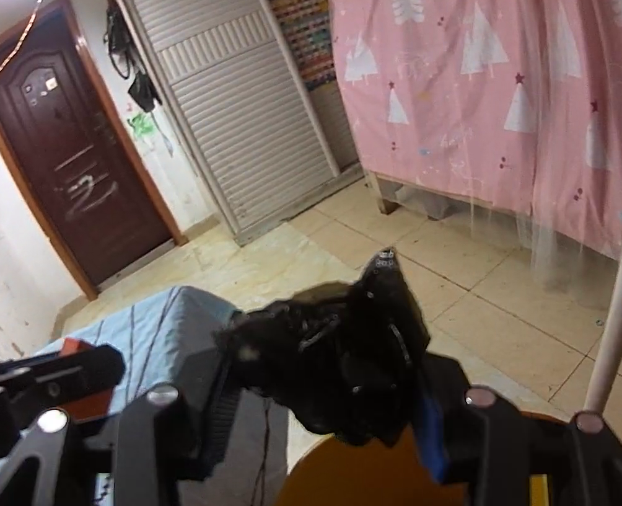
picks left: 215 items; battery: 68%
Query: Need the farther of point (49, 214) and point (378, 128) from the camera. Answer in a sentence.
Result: My answer is point (49, 214).
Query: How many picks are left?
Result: 215 items
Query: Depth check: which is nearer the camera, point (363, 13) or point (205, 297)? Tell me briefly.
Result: Point (205, 297).
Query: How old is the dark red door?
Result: Can't tell from the photo.
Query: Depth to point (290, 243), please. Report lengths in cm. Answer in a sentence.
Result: I'd estimate 207 centimetres.
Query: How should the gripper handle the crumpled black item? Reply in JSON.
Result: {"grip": "gentle but secure", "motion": "slow", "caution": "thin material may tear or slip"}
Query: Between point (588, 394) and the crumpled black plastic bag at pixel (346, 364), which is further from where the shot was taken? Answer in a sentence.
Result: Point (588, 394) is the more distant one.
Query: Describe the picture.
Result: A gripper holds a crumpled black plastic item in a room with a tiled floor, a dark red door, a white slatted panel and pink fabric printed with white trees.
